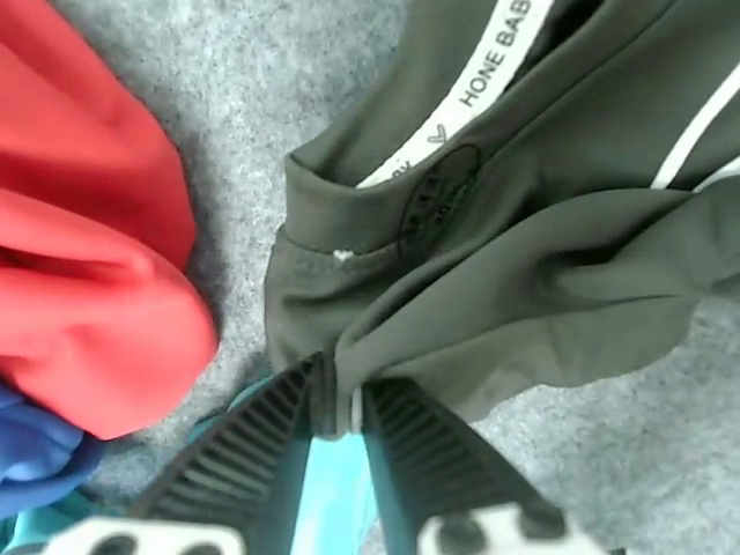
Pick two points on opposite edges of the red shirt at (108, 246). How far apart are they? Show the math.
Physical span: about 10.3 cm
Endpoints: (108, 71), (108, 438)
Span in the image = 438 - 71 = 367 px
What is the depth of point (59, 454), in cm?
13.9
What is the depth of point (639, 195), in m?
0.145
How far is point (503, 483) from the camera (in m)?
0.085
